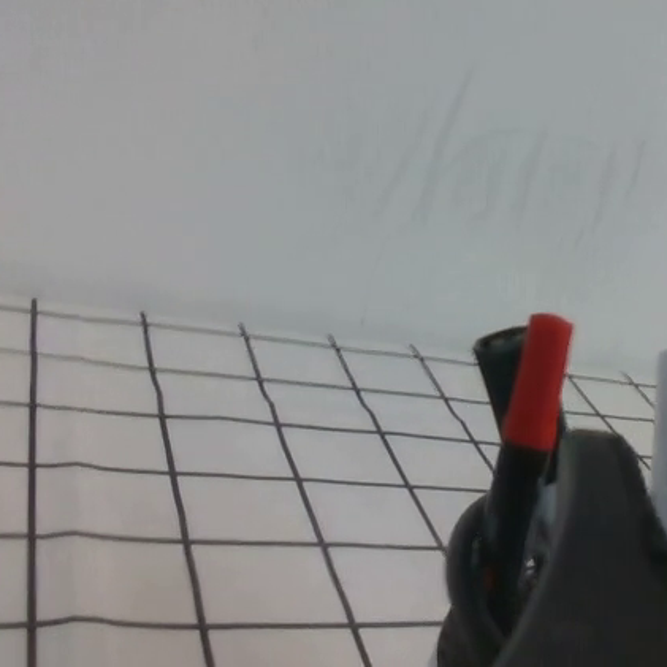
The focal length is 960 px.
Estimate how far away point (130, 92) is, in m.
0.428
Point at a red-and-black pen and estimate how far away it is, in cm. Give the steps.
Location: (533, 417)
Endpoints: (490, 613), (553, 316)
Size in pixels = sqrt((553 - 490)^2 + (613 - 316)^2) = 304 px
True size ≈ 5.7 cm
Distance from the camera = focal length * true size / size in pixels = 960 * 5.7 / 304 = 18.0 cm
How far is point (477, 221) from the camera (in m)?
0.512
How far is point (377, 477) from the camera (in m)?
0.403
